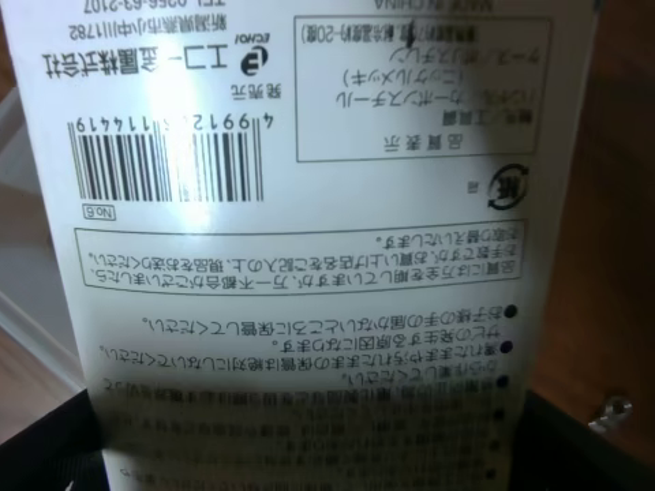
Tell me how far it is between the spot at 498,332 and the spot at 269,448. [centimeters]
4.2 centimeters
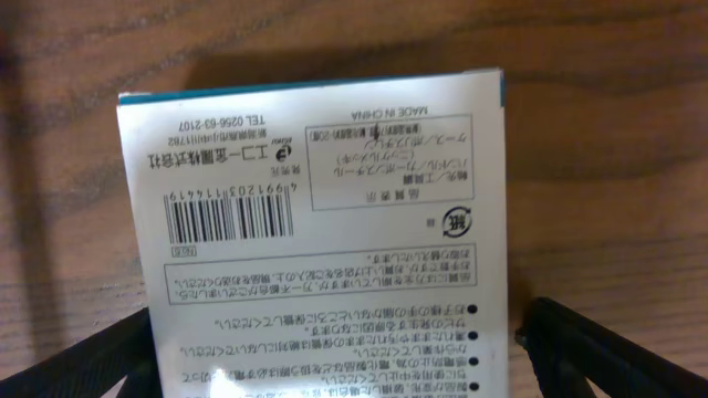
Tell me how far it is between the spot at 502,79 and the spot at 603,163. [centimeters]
4.4 centimeters
